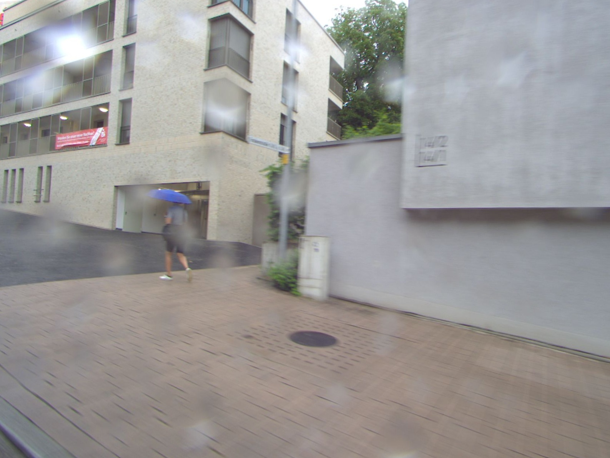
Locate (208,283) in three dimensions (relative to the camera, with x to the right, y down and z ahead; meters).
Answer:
(-1.99, 1.07, 7.89)

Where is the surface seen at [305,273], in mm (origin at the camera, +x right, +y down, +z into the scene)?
(16, 850, 7524)

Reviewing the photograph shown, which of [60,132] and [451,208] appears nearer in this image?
[451,208]

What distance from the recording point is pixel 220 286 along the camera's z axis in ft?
25.0

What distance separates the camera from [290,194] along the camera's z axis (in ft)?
28.2

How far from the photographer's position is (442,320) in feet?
21.4

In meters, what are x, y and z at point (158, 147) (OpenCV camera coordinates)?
(-7.28, -3.87, 19.36)

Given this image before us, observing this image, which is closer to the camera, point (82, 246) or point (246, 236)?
point (82, 246)

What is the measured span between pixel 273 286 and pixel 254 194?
11752mm

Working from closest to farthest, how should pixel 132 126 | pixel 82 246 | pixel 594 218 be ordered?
pixel 594 218
pixel 82 246
pixel 132 126

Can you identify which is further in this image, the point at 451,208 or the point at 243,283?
the point at 243,283

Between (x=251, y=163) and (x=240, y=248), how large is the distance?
5459 mm

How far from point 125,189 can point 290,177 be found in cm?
1635

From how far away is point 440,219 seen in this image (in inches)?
265

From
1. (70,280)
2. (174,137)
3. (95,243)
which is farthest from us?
(174,137)

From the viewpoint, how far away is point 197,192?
24654mm

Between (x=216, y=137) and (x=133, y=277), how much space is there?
10.7m

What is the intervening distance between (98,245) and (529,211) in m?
12.4

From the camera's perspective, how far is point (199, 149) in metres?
18.0

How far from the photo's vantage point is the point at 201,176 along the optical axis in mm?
17817

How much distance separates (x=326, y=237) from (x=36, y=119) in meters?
26.2

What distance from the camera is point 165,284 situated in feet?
24.9

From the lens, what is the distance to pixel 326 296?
7.41m
